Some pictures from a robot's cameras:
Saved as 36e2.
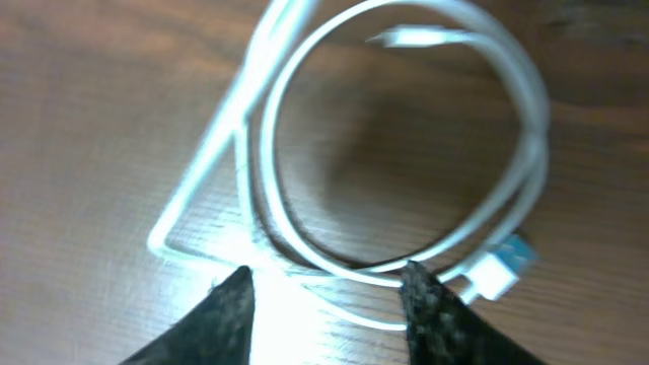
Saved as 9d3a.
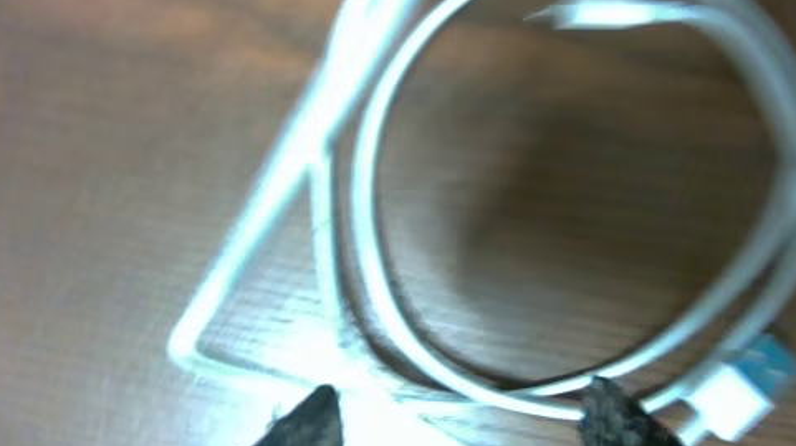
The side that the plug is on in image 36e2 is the right.
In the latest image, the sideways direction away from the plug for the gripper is left.
